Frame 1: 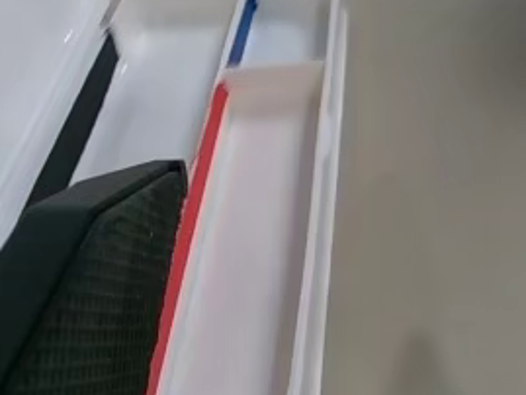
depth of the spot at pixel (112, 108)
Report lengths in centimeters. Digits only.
27.9
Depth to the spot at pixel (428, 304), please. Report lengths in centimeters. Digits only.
20.5
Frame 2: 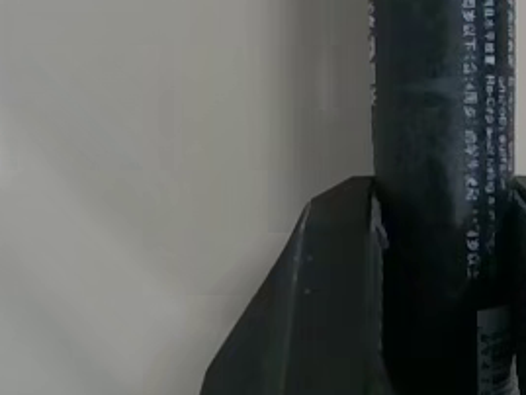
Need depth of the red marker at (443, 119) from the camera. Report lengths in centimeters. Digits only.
8.1
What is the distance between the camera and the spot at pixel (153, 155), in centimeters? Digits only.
11.1
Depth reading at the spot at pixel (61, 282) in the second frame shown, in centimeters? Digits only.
11.6
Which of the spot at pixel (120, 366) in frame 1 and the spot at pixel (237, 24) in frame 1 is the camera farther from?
spot at pixel (237, 24) in frame 1
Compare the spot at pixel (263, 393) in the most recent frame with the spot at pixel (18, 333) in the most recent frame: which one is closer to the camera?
spot at pixel (263, 393) in the most recent frame
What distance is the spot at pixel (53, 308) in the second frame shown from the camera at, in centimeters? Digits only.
11.6
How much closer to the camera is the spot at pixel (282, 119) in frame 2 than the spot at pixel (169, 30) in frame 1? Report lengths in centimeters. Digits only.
20.2
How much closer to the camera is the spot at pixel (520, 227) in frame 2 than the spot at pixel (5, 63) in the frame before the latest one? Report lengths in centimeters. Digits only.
18.1
